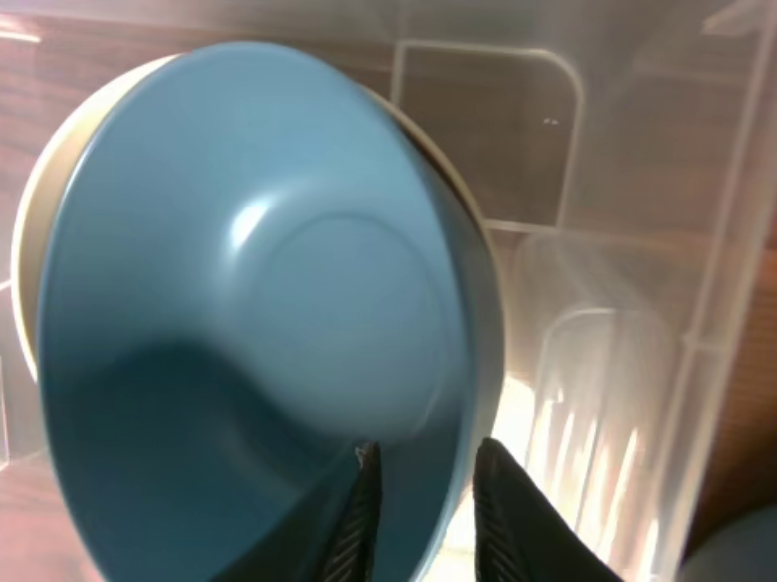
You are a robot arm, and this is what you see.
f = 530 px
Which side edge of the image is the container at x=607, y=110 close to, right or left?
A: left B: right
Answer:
B
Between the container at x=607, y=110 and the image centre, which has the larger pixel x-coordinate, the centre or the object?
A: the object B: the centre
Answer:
A
